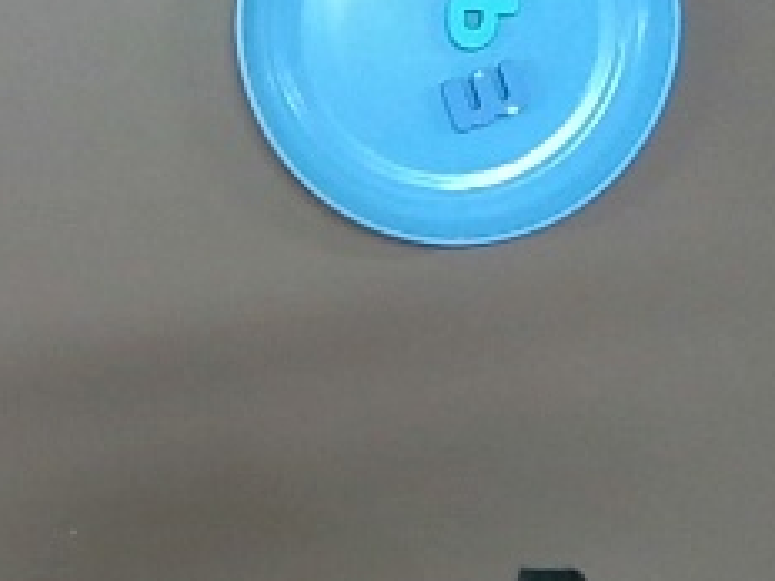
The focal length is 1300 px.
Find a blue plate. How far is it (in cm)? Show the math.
Location: (459, 71)
Opposite edges: (238, 23), (679, 23)
Apparent size = 679 - 238 = 441 px
True size ≈ 19.5 cm
Distance = focal length * true size / apparent size = 1300 * 19.5 / 441 = 57.5 cm
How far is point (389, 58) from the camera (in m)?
0.587
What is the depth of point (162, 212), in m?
0.601
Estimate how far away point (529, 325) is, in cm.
60.5
